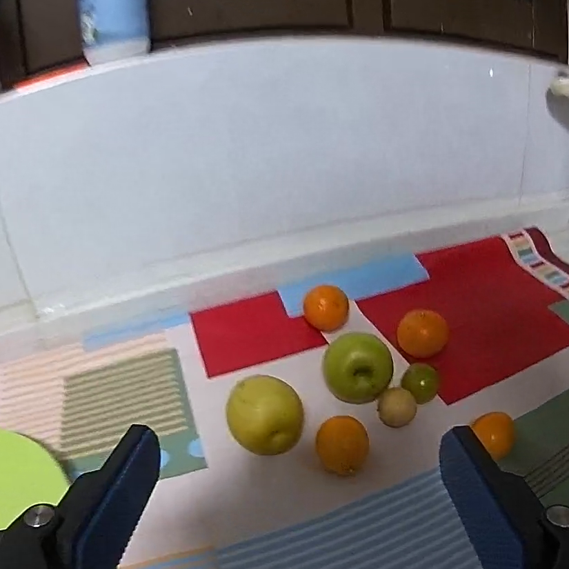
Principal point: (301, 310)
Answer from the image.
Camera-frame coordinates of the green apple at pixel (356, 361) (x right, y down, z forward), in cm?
(3.8, 2.9, 27.9)

